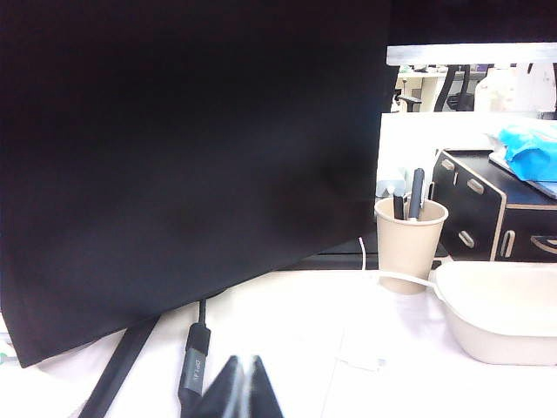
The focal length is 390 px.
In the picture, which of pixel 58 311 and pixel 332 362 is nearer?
pixel 58 311

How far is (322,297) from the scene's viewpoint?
0.440 m

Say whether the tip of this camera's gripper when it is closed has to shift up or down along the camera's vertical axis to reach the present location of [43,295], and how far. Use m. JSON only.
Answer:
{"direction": "down", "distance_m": 0.023}

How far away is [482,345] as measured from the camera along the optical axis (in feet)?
1.093

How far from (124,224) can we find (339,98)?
223 mm

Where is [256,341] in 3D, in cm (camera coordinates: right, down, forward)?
(-2.8, 12.5, 37.7)

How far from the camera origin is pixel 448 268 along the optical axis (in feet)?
1.316

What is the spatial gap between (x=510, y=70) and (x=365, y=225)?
2.277 feet

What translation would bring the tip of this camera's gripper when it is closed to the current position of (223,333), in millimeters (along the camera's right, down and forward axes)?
(-52, 83, 295)

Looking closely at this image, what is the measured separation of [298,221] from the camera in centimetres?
40.3

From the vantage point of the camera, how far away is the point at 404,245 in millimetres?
417

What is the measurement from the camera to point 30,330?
0.941 ft

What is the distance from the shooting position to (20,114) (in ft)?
0.786

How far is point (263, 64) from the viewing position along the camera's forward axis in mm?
321

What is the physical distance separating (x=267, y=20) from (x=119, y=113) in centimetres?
13.6

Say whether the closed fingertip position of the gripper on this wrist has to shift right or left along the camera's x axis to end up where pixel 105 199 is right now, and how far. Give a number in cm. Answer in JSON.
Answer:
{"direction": "left", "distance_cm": 12.0}

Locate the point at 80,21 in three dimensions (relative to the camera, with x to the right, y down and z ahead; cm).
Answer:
(-12.5, -11.5, 24.2)

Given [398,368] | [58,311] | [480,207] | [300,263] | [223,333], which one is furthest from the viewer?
[300,263]

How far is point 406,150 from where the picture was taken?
24.21 inches

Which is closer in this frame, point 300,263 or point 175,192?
point 175,192

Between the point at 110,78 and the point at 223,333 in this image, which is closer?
the point at 110,78

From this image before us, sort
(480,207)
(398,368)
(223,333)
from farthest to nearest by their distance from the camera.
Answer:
1. (480,207)
2. (223,333)
3. (398,368)

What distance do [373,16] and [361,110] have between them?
85mm

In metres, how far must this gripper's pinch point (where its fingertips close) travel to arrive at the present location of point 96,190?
0.228

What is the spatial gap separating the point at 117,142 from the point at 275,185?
0.471ft

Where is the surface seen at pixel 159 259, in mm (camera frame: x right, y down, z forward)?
(-104, 41, 327)

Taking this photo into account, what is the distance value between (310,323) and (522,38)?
35.7 cm
